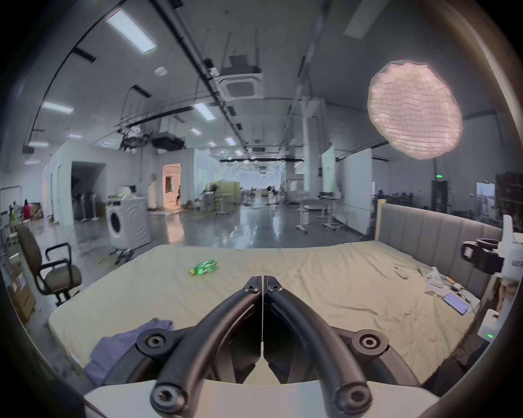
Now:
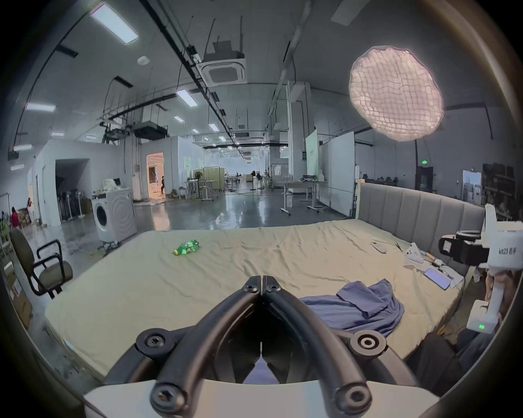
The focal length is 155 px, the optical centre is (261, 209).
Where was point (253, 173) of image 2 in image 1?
[269, 188]
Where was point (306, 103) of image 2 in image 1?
[321, 119]
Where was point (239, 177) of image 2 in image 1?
[254, 191]
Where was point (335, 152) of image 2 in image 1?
[352, 169]
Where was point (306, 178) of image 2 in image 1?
[323, 196]
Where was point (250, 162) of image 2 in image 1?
[265, 176]
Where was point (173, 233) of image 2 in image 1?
[189, 249]
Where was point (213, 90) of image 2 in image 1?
[230, 104]
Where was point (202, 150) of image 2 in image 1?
[219, 163]
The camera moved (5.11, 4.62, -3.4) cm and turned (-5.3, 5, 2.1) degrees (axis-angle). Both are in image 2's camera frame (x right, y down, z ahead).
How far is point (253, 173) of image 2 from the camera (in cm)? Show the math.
In image 1: (269, 188)
Lens distortion: small
With the camera's turn undone = (269, 188) rotated by (5.3, -5, -2.1) degrees = (254, 173)
Shift in x = 254 - 253 = 1 px, too small to triangulate
Depth by eye: about 715.8 cm
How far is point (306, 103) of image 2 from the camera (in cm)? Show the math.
In image 1: (321, 119)
Lens distortion: too large to triangulate
Depth by eye: about 560.6 cm
